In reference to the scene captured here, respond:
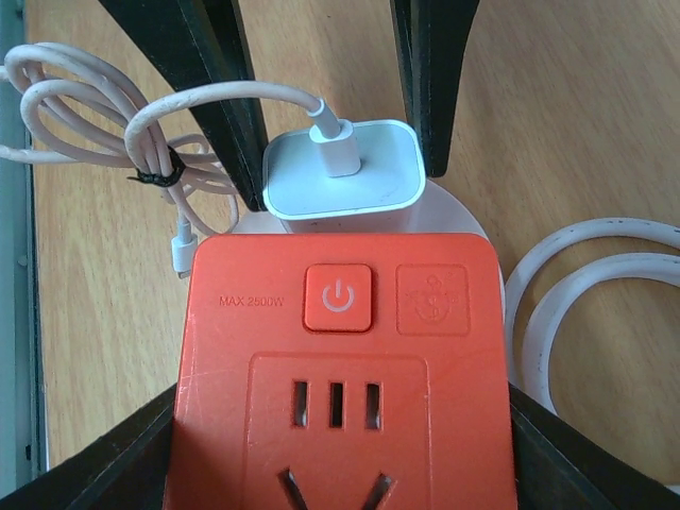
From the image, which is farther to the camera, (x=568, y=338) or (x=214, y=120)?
(x=568, y=338)

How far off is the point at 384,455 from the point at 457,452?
1.2 centimetres

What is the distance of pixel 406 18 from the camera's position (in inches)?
3.67

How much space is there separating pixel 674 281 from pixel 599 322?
0.099 feet

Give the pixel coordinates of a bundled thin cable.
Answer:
[106, 128]

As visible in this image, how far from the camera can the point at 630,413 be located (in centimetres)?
14.7

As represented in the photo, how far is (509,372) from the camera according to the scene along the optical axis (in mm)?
158

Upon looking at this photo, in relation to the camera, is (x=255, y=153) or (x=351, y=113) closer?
(x=255, y=153)

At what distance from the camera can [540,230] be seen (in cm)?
16.9

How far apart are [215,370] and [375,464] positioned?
0.104 ft

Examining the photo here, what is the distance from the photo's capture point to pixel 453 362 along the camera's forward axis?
0.232 feet

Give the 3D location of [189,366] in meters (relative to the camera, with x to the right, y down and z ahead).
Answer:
(-0.026, 0.020, 0.075)

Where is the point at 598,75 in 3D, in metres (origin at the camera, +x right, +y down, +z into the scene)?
(0.115, -0.077, 0.182)

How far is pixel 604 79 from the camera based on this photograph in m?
0.181

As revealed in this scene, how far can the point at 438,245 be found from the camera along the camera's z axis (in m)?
0.077

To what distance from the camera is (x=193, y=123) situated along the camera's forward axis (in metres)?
0.208

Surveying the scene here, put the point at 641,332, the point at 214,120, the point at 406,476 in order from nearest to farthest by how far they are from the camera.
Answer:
the point at 406,476 → the point at 214,120 → the point at 641,332

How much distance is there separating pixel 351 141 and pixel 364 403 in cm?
5.7
